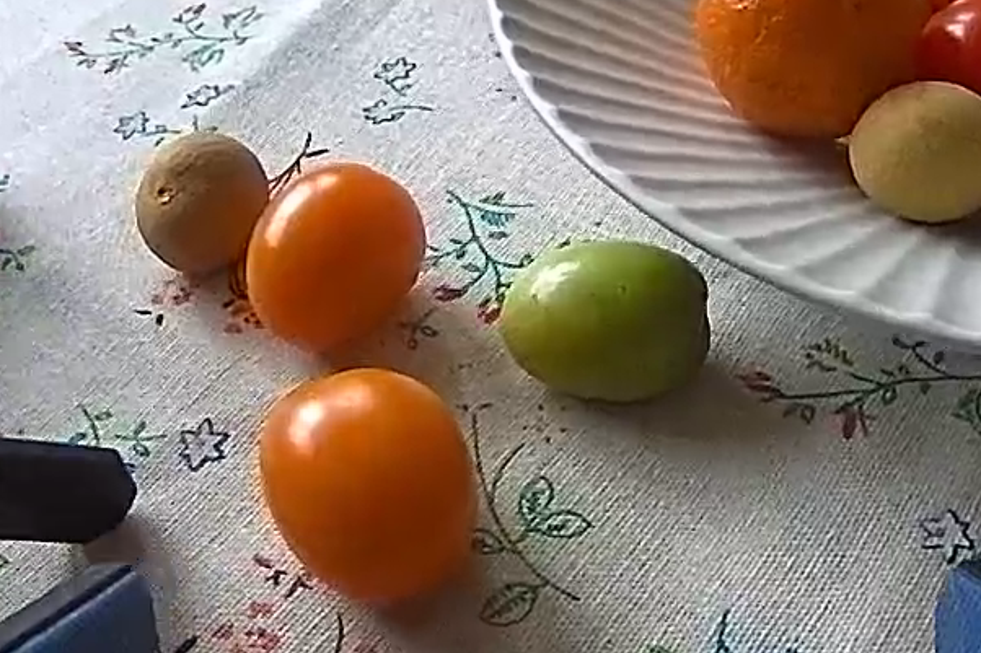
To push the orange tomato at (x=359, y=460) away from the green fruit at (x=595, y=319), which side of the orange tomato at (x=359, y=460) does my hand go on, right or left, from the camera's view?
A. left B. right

B

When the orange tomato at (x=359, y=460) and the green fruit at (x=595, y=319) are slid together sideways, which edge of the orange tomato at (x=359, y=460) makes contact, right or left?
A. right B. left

A

